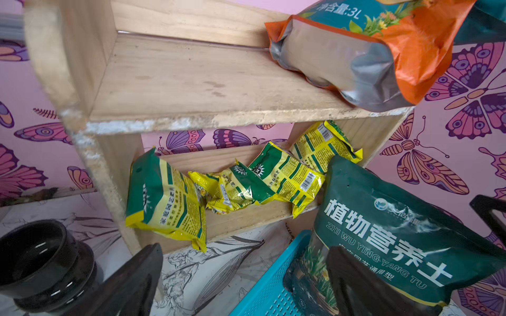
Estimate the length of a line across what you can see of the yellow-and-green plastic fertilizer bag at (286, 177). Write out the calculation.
True size ~ 14.1 cm
Opposite edges: (258, 155), (313, 199)
Size in the image = sqrt((313 - 258)**2 + (199 - 155)**2) = 70 px
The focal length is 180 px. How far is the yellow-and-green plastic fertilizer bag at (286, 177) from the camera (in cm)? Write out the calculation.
Depth = focal length * true size / size in the image = 180 * 14.1 / 70 = 36.3 cm
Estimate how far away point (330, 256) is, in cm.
9.6
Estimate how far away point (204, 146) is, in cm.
61.9
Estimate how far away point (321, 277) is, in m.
0.34
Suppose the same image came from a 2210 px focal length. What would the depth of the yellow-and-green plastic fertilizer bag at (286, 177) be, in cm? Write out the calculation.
Depth = focal length * true size / size in the image = 2210 * 14.1 / 70 = 445.2 cm
